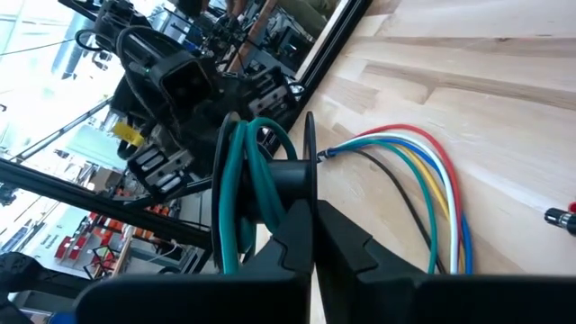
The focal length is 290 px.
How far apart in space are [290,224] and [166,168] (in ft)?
0.77

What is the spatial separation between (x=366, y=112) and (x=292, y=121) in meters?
0.24

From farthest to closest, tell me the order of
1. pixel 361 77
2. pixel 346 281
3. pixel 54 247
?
pixel 54 247 → pixel 361 77 → pixel 346 281

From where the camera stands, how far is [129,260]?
3.44 m

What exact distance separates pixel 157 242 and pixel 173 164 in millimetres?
3991

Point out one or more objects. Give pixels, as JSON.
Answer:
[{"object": "dark green wire", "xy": [230, 193]}]

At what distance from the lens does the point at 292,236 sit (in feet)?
0.24

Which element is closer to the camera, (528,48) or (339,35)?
(528,48)

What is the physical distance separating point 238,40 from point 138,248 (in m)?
2.99

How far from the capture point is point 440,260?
24.1 centimetres

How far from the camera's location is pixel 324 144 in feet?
1.63

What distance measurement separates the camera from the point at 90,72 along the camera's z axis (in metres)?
4.46

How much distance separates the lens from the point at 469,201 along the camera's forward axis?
0.798 feet

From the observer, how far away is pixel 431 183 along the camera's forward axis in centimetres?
28.0

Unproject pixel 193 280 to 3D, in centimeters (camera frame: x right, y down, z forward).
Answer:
(-1.1, 1.4, 3.4)

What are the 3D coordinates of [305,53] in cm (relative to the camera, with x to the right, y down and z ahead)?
(15.9, -92.0, 253.0)

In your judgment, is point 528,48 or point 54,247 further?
point 54,247

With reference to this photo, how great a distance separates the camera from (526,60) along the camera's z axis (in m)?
0.25
